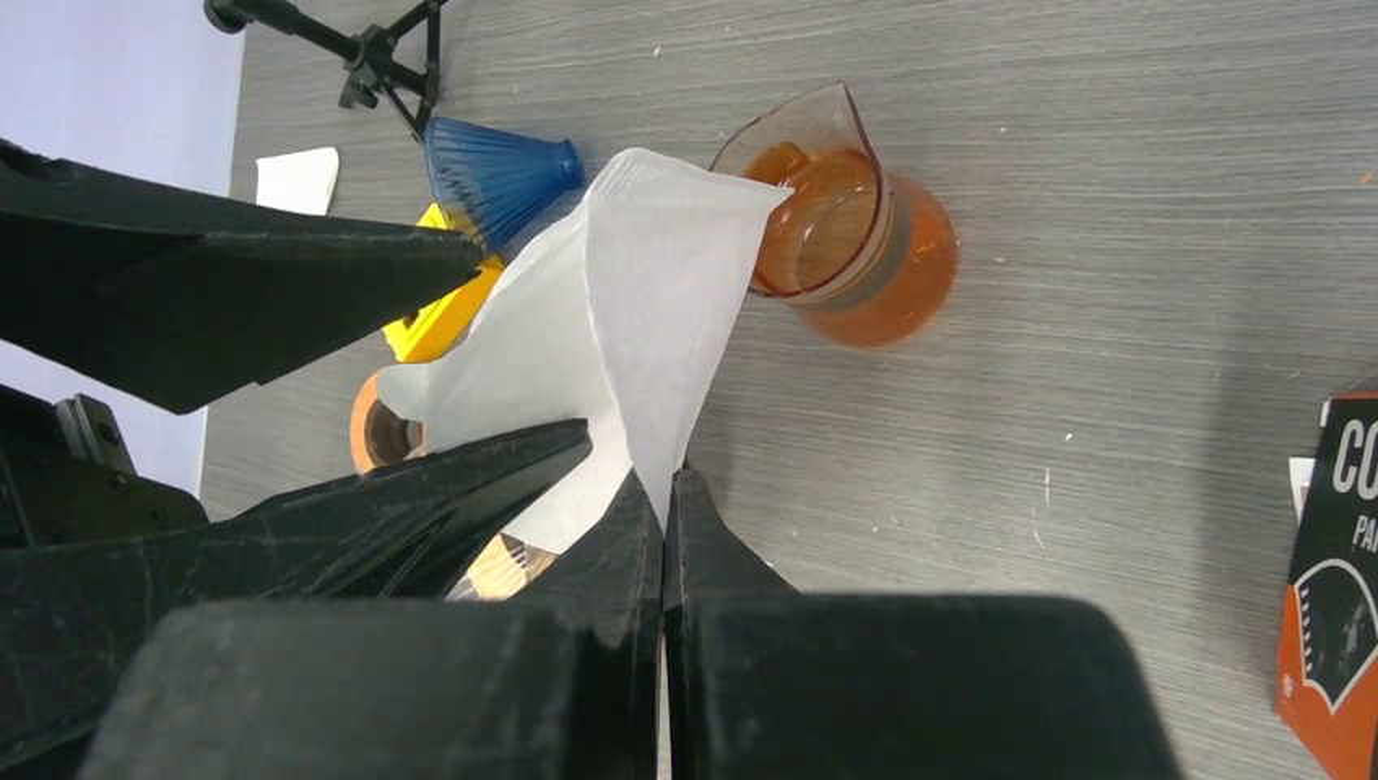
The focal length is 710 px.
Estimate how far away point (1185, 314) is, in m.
0.307
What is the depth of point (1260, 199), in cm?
29.5
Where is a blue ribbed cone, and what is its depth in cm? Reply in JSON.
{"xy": [499, 171], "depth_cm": 43.4}
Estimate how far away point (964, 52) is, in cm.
35.3
